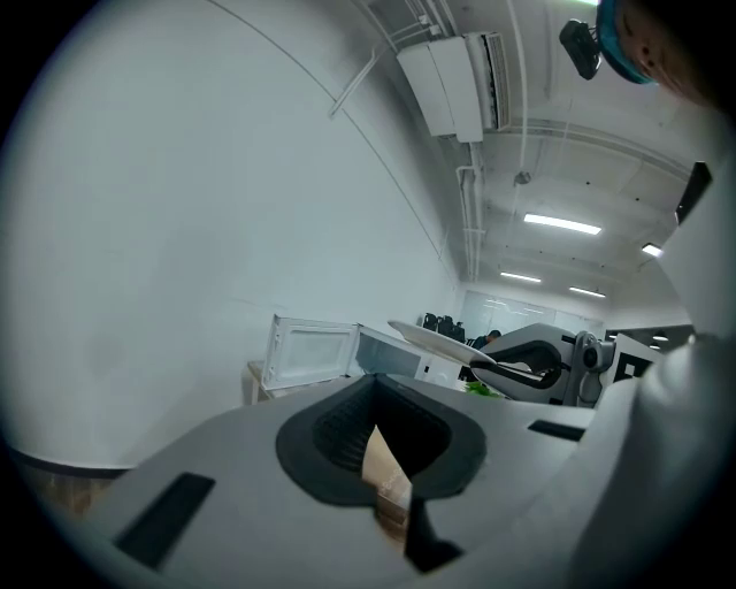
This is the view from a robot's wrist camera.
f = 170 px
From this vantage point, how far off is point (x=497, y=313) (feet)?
around 14.9ft
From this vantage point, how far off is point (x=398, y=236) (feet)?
around 5.0ft
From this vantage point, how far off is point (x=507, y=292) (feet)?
around 14.6ft
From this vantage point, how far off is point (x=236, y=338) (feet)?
around 2.0ft
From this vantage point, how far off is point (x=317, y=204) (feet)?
around 2.7ft
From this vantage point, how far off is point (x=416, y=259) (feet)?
around 6.5ft
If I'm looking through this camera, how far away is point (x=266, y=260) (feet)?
around 2.2ft
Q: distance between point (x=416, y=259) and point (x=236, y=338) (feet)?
around 6.1ft
